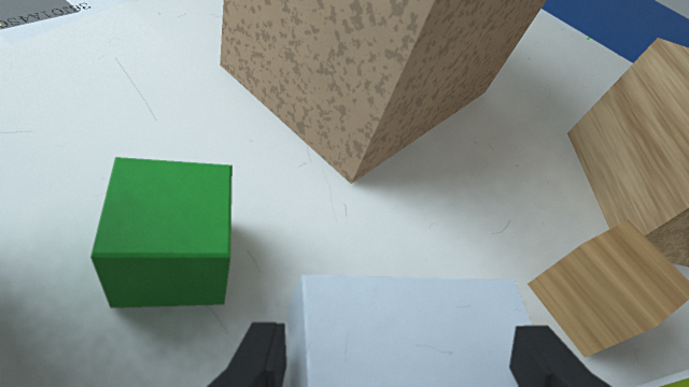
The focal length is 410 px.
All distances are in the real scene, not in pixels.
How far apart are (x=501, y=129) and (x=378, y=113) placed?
120 mm

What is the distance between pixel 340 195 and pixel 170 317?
0.264 feet

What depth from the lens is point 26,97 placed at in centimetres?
16.2

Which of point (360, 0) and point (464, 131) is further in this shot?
point (464, 131)

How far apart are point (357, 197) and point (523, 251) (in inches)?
3.11

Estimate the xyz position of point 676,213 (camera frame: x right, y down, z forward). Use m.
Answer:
(0.144, 0.009, 0.179)

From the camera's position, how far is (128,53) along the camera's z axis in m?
0.193

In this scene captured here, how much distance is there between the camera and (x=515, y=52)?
30.9cm

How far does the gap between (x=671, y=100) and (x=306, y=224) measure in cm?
18.0

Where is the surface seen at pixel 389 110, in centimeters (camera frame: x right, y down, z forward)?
(1.6, -3.1, 15.1)

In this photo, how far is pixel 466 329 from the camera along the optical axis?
0.401ft

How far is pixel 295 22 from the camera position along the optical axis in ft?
0.514

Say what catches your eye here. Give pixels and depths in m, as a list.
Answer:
- box (403,331): 0.116 m
- block (643,148): 0.202 m
- cube (165,233): 0.107 m

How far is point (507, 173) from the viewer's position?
0.216 metres

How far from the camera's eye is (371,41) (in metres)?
0.138

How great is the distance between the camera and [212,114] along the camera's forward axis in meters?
0.184

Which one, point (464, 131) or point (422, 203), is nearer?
point (422, 203)

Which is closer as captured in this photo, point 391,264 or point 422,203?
point 391,264
